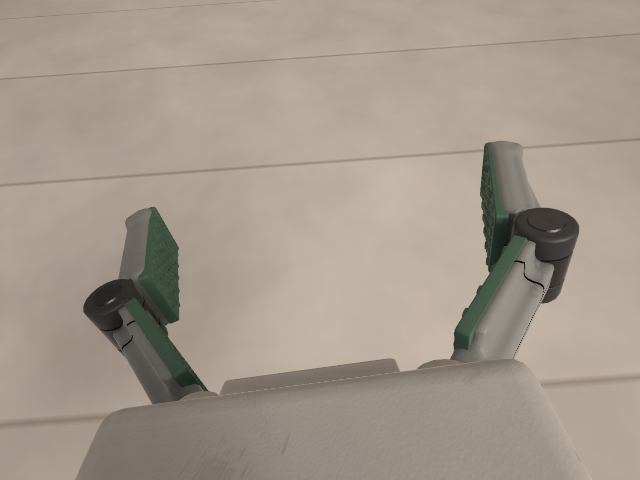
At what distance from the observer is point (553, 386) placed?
0.295 m

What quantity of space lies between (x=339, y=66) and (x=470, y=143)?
0.288m

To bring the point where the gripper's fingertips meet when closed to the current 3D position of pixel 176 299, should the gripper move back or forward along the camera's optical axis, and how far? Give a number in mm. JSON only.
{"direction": "back", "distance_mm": 19}

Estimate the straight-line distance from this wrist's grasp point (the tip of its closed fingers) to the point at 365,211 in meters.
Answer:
0.272

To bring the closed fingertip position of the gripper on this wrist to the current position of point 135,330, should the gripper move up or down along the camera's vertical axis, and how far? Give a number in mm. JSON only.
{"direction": "down", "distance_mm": 43}

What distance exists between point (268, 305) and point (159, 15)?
2.661ft

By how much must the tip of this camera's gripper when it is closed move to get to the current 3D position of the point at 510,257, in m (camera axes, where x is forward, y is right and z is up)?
(-0.064, 0.051, -0.022)

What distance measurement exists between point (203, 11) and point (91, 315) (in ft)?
3.041

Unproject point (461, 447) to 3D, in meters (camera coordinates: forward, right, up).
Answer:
(0.050, 0.020, -0.029)

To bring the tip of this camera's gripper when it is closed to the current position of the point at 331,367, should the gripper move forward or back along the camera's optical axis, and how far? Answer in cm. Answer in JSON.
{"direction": "back", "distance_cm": 8.8}

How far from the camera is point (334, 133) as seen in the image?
520mm

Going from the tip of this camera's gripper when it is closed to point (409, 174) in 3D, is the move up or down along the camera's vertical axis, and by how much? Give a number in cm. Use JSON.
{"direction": "up", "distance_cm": 6.6}

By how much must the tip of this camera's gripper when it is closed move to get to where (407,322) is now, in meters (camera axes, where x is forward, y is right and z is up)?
(0.178, 0.083, -0.095)

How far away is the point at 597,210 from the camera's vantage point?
409mm

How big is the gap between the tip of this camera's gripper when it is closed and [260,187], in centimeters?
31.2

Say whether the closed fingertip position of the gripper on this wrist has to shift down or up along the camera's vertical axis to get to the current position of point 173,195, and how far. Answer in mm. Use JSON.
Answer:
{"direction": "up", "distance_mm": 38}

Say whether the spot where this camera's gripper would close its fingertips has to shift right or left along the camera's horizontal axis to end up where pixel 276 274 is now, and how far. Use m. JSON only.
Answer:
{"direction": "left", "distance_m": 0.044}

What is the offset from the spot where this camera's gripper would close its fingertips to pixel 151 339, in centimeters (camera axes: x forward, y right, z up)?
(-6.1, -4.4, -4.4)

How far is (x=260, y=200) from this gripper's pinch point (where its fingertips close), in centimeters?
29.5

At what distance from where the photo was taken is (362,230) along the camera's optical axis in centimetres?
40.6
